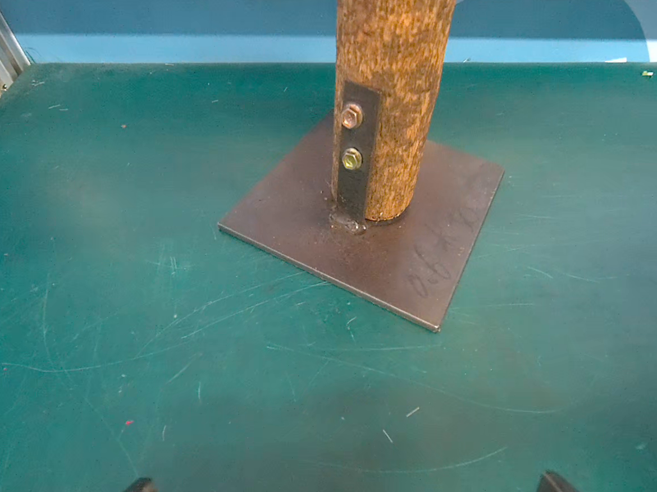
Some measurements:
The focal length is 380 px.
how far is the metal base plate at x=362, y=247 away from the gripper tips
(in centimeters) No need to be exact. Answer: Approximately 14 cm.
